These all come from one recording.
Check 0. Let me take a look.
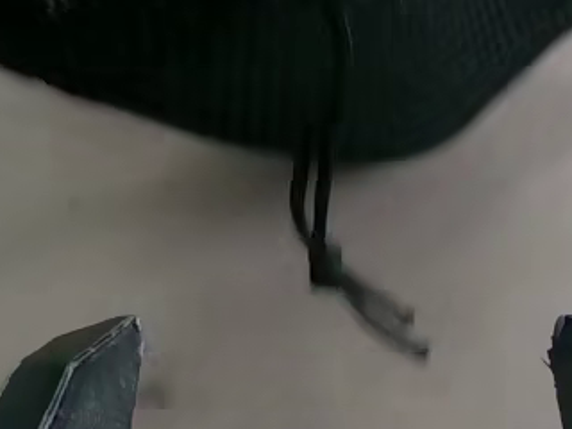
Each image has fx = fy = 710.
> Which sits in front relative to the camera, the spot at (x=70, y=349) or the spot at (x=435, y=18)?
Should be the spot at (x=70, y=349).
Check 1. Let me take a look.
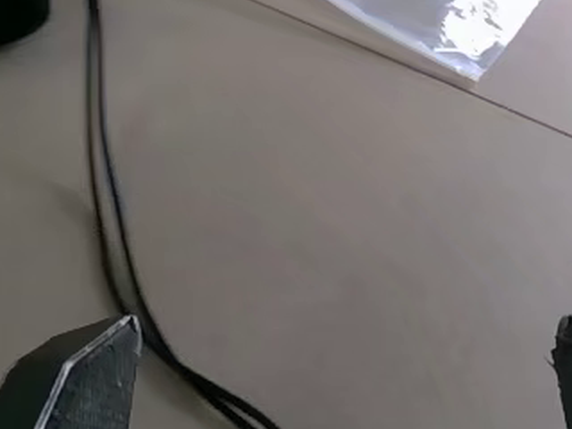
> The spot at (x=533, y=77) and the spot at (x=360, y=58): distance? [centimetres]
The distance is about 8.1 cm.
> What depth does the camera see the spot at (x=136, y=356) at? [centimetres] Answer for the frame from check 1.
Estimated at 10.1 cm.
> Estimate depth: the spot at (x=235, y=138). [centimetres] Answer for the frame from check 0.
Somewhere near 13.6 cm.
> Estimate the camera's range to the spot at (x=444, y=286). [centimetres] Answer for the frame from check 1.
It's 22.4 cm away.
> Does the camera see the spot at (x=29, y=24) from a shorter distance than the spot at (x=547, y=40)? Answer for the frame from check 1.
yes
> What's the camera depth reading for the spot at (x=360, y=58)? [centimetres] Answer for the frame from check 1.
It's 31.2 cm away.
